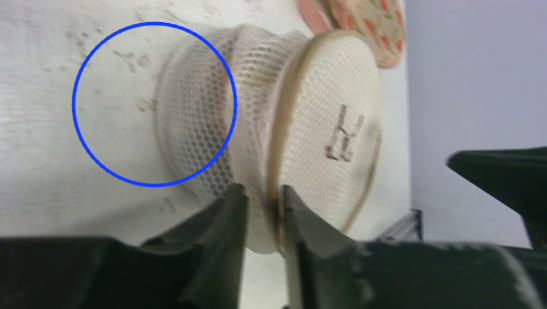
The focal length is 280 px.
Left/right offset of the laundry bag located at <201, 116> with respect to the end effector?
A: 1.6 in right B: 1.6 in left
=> B: 1.6 in left
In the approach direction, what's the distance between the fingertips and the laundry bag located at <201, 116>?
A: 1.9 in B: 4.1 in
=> A: 1.9 in
